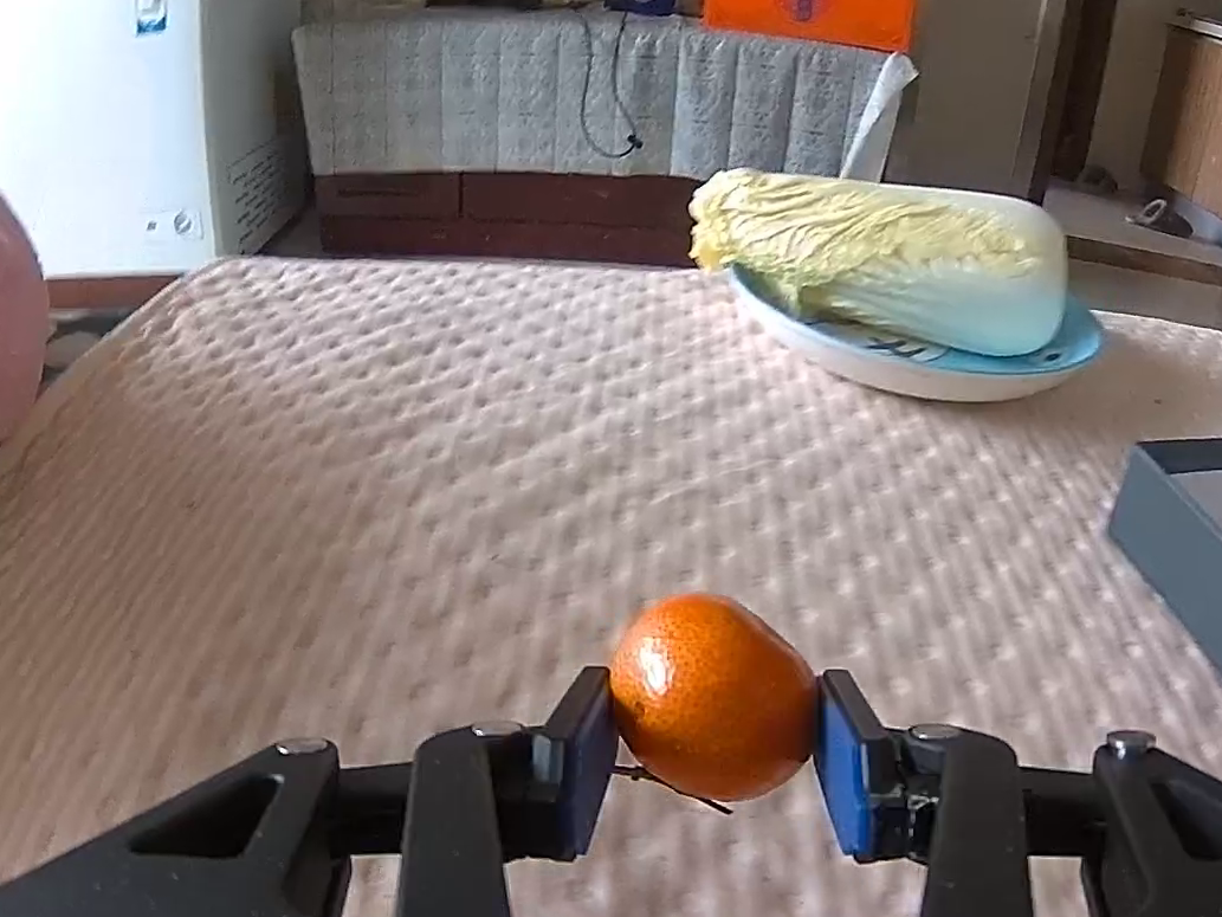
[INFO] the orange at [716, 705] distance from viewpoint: 13 centimeters
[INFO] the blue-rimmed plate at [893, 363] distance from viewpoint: 38 centimeters
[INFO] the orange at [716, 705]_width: 4 centimeters
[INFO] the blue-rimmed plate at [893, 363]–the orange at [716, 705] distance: 27 centimeters
